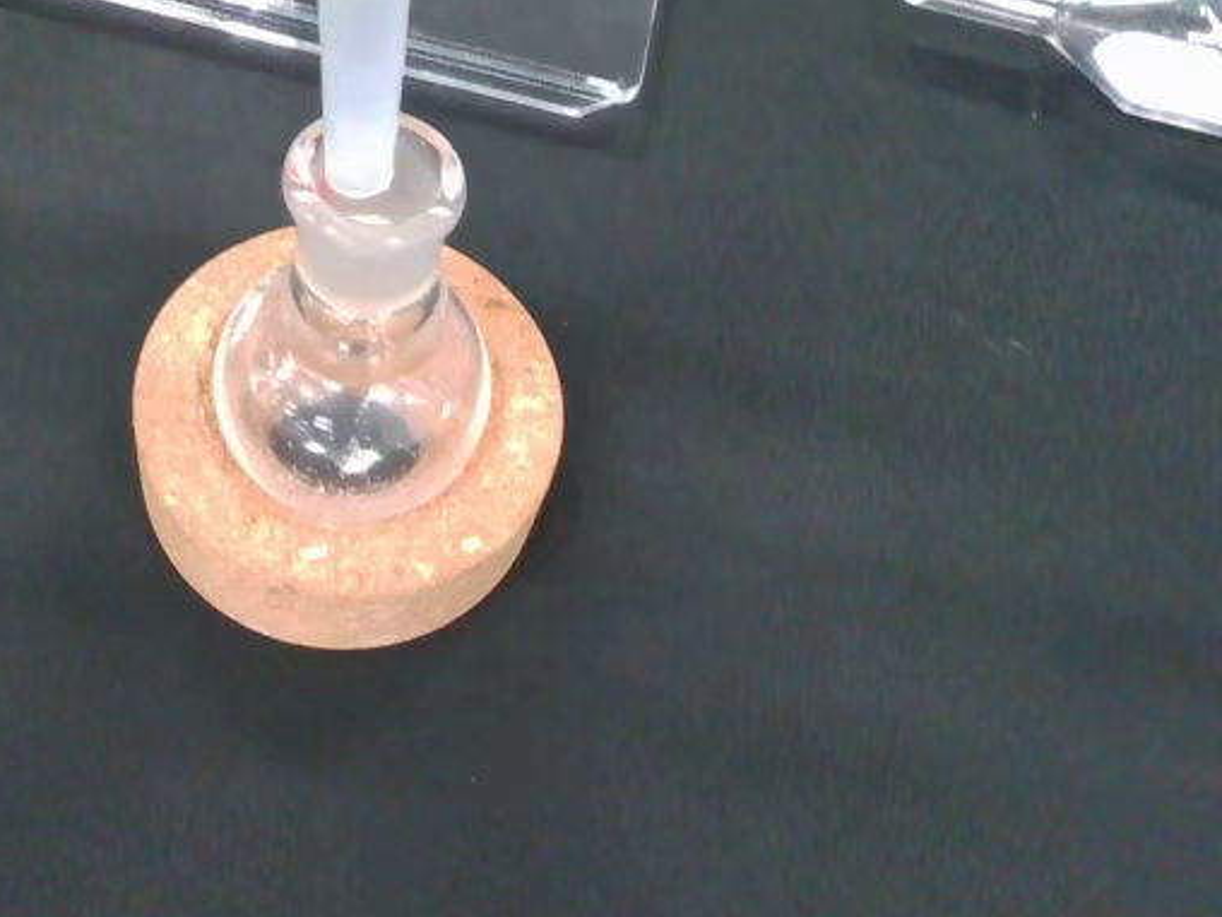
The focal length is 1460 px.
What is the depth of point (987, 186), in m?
0.351
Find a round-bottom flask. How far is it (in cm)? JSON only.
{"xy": [352, 362], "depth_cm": 24.4}
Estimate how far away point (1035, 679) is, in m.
0.294
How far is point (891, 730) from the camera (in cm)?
28.5
